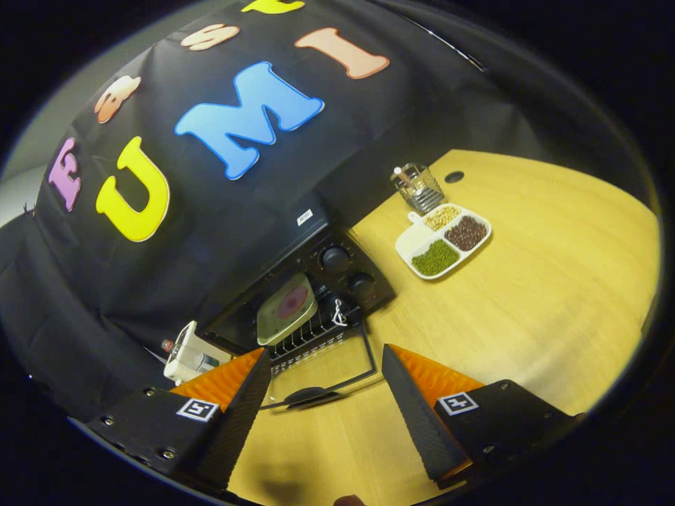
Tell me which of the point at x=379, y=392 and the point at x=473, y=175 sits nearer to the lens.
The point at x=379, y=392.

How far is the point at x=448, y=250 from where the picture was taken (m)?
The camera is 0.354m from the point at x=448, y=250.

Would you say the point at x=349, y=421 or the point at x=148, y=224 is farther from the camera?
I think the point at x=148, y=224.

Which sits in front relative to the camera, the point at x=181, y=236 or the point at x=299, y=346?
That would be the point at x=299, y=346.

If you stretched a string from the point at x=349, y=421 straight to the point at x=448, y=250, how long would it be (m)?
Around 0.344m, point to point.

